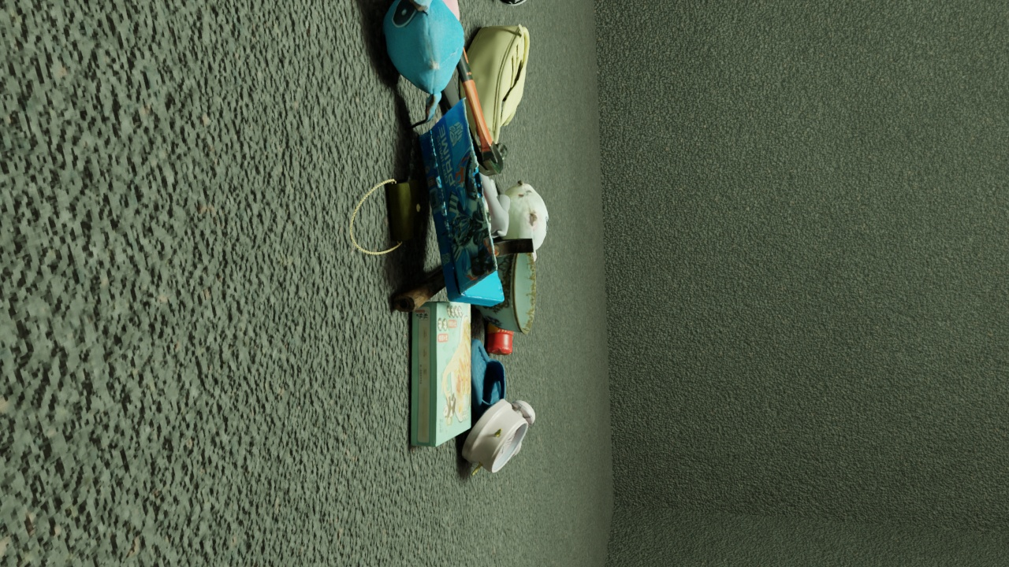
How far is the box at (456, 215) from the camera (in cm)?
95.8
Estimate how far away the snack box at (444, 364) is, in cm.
102.3
